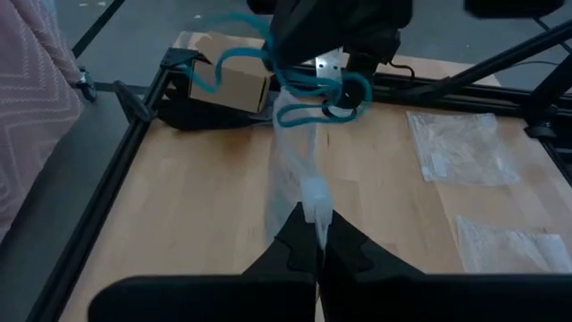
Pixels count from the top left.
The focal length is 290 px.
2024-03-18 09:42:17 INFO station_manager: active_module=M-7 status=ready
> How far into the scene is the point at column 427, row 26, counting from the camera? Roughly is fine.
95 in
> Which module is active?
The active module is M-7.
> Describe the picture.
A black gripper holds a clear plastic bag above a wooden table, with more clear bags on the right, and a cardboard box and a teal cord toward the back.
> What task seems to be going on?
Picking up a plastic bag
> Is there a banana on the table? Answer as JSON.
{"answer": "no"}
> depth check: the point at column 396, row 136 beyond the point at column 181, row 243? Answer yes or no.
yes
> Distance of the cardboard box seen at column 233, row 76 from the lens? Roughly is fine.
16 in
